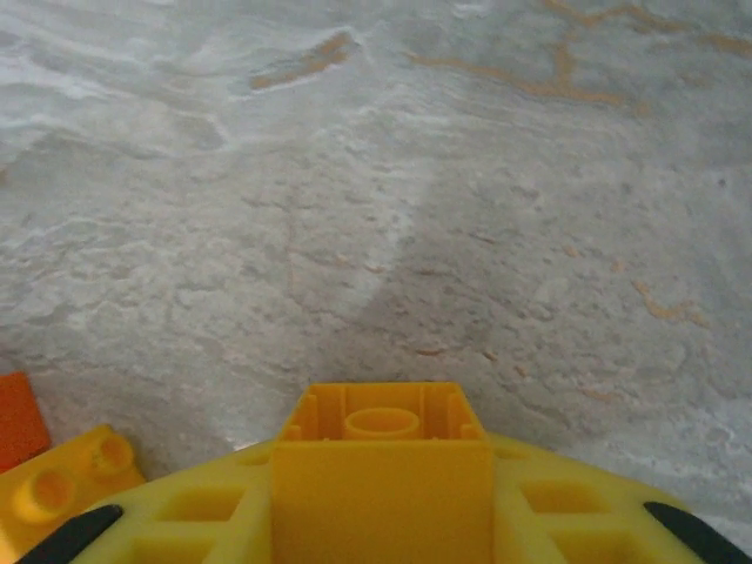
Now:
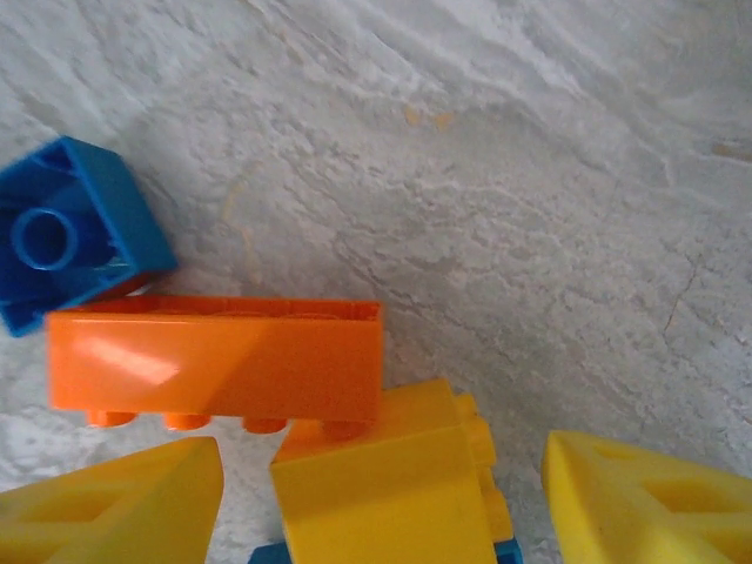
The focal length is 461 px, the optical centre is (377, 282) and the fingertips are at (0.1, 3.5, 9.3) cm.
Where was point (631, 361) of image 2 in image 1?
[272, 336]
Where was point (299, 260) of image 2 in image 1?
out of view
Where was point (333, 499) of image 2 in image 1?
out of view
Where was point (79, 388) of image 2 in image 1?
out of view
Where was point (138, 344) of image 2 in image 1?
out of view
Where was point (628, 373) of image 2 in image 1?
[274, 350]
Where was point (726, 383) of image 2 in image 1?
[380, 321]
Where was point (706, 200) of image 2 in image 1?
[268, 138]
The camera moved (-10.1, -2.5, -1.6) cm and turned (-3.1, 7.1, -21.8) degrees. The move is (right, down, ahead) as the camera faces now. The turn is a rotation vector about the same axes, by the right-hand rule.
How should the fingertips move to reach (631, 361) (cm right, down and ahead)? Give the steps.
Same point in image 1: (272, 336)
Lens distortion: small
Without the rotation = (272, 336) rotated by (3.1, -7.1, 21.8) degrees = (203, 258)
Parallax in x = 203 − 631 = -428 px
Pixels from centre = 203 − 377 = -174 px
Depth = (focal length × move right − pixels from centre × move ahead) / parallax = (461 × (-10.1) − (-174) × (-1.6)) / (-428) = (-4656.1 − 278.4) / (-428) = -4934.5 / (-428) = 11.5 cm
Right of the camera = (x − centre x) × depth / focal length = (631 − 377) × 11.5 / 461 = 6.3 cm
Down from the camera = (y − centre y) × depth / focal length = (361 − 282) × 11.5 / 461 = 2.0 cm
Offset = (right, down, depth) − fingertips = (6.3, 2.0, 11.5) − (0.1, 3.5, 9.3) = (6.2, -1.5, 2.2) cm
Would the fingertips close on that exact spot? no
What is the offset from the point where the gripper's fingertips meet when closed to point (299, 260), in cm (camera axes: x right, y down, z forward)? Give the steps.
Same point in image 1: out of view, so can't triangulate
Depth ≈ 11.5 cm
Right of the camera = (x − centre x) × depth / focal length = (299 − 377) × 11.5 / 461 = -1.9 cm
Down from the camera = (y − centre y) × depth / focal length = (260 − 282) × 11.5 / 461 = -0.5 cm
Offset = (right, down, depth) − fingertips = (-1.9, -0.5, 11.5) − (0.1, 3.5, 9.3) = (-2.0, -4.0, 2.2) cm
Would the fingertips close on that exact spot? no
